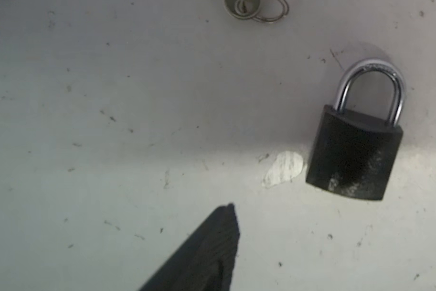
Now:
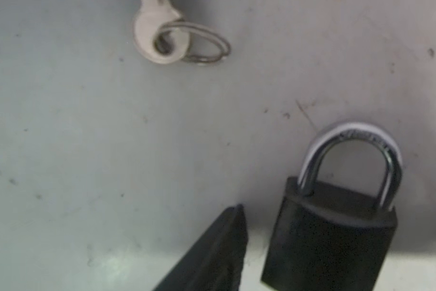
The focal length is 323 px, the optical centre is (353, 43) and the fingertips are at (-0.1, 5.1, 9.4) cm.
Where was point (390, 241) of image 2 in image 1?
[399, 145]
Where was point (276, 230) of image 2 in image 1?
[318, 140]
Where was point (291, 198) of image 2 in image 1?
[330, 113]
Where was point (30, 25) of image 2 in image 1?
out of view
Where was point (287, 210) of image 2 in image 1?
[326, 123]
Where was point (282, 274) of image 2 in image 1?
[323, 174]
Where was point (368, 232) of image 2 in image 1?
[384, 137]
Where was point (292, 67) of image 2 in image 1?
[328, 24]
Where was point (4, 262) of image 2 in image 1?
[95, 189]
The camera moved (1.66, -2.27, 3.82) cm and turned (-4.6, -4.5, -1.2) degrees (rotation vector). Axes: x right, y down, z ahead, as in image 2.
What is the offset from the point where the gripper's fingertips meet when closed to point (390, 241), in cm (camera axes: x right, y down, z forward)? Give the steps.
Same point in image 1: (399, 145)
Lens distortion: small
Without the rotation = (399, 145) rotated by (4.6, 4.5, 1.2) degrees = (422, 120)
Disparity in y = 120 - 241 = -121 px
Pixels from centre = 120 - 43 = 77 px
Depth = (focal length * move down - pixels from centre * move ahead) / disparity = (323 * (-2.27) - 77 * 3.82) / (-121) = (-733.21 - 294.14) / (-121) = -1027.35 / (-121) = 8.5 cm
Right of the camera ~ 1.0 cm
Down from the camera ~ 4.9 cm
Offset = (right, down, depth) - fingertips = (1.0, 4.9, 8.5) - (-0.1, 5.1, 9.4) = (1.1, -0.2, -0.9) cm
Would closing now pinch that exact spot? yes
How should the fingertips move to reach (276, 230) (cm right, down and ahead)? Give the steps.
Same point in image 1: (318, 140)
Lens distortion: small
Without the rotation = (318, 140) rotated by (4.6, 4.5, 1.2) degrees = (342, 111)
Disparity in y = 111 - 230 = -119 px
Pixels from centre = 111 - 43 = 68 px
Depth = (focal length * move down - pixels from centre * move ahead) / disparity = (323 * (-2.27) - 68 * 3.82) / (-119) = (-733.21 - 259.76) / (-119) = -992.97 / (-119) = 8.3 cm
Right of the camera ~ -2.0 cm
Down from the camera ~ 4.5 cm
Offset = (right, down, depth) - fingertips = (-2.0, 4.5, 8.3) - (-0.1, 5.1, 9.4) = (-1.9, -0.6, -1.1) cm
Would closing now pinch that exact spot? yes
